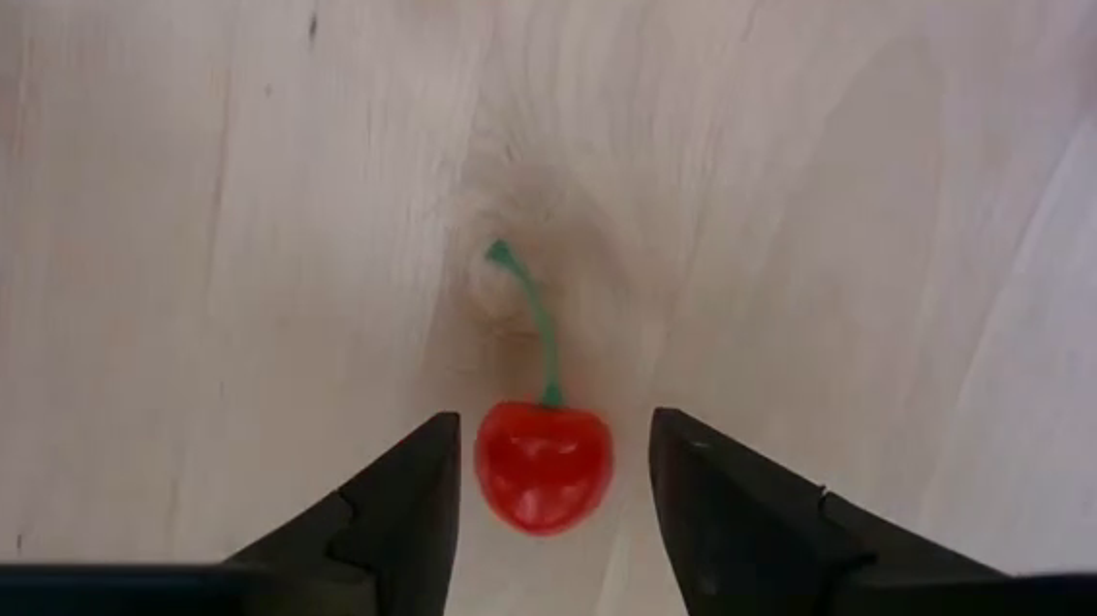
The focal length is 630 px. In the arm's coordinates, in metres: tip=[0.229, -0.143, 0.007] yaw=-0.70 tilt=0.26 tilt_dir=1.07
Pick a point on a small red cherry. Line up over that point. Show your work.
Small red cherry: at (543, 467)
Spot straight below the gripper: (540, 439)
Offset right in the image ≈ 0.000 m
Offset up in the image ≈ -0.004 m
Image right, in the arm's axes = (cos(yaw), sin(yaw)) = (cos(-0.70), sin(-0.70)) = (0.765, -0.644)
Image up, in the arm's axes = (-sin(yaw), cos(yaw)) = (0.644, 0.765)
Move = offset right × image right + offset up × image up = 0.000 × (0.765, -0.644) + (-0.004) × (0.644, 0.765) = (-0.003, -0.003) m
New position = tip + move = (0.229, -0.143) + (-0.003, -0.003) = (0.226, -0.146) m
Distance to move = √((-0.003)² + (-0.003)²) = 0.004 m
Lined up to begin with (within 0.02 m)? 0.004 < 0.02, so yes
